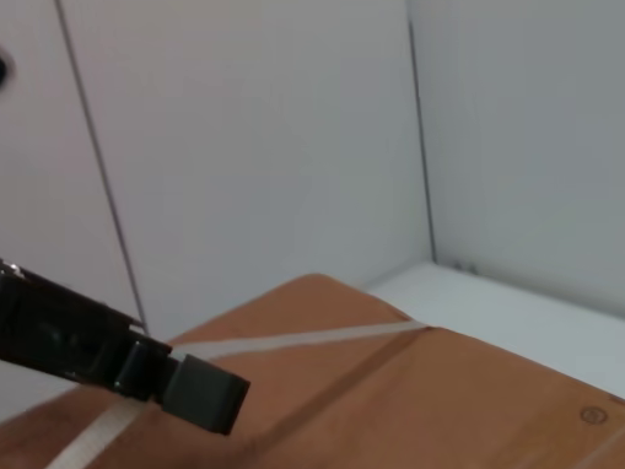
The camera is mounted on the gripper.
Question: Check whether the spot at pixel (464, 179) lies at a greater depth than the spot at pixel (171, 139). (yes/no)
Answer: yes

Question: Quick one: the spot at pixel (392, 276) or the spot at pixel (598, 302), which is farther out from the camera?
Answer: spot at pixel (392, 276)

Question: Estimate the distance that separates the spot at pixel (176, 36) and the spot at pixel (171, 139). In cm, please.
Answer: 8.8

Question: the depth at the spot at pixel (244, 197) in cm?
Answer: 72.7

